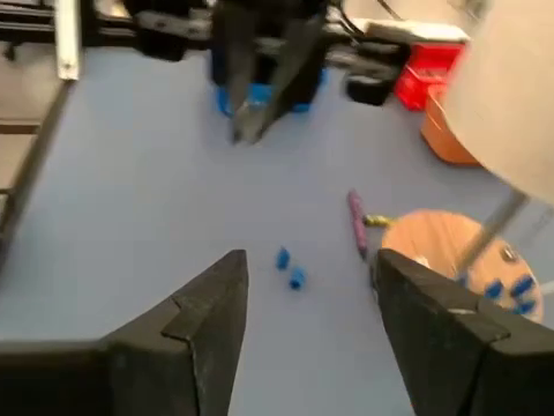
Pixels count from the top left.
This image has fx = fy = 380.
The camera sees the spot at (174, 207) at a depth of 38.5 cm.
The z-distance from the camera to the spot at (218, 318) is 7.2 cm.
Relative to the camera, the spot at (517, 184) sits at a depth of 18.9 cm.
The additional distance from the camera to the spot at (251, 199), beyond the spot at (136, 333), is 34.1 cm.
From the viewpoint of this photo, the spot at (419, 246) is 33.8 cm away.
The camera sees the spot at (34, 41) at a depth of 58.2 cm.
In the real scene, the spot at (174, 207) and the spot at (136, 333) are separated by 33.4 cm, point to point.
